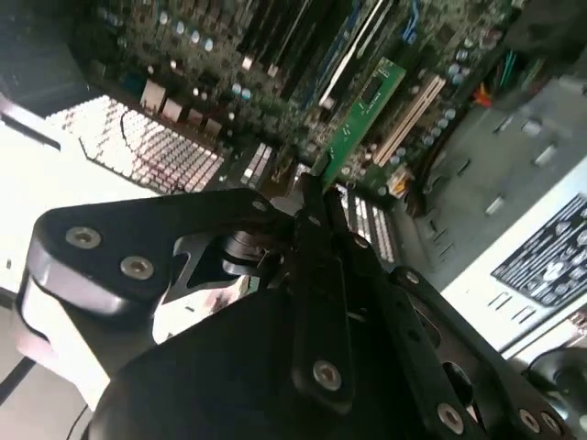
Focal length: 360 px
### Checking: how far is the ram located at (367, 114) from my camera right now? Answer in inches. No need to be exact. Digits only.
6

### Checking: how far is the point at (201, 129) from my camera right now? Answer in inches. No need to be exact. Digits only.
13

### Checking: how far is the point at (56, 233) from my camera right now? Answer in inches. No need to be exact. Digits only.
3

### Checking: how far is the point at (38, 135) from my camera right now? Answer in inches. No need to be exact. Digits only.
9

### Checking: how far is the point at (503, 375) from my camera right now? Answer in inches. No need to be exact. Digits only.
4

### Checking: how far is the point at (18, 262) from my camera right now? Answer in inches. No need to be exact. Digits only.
19

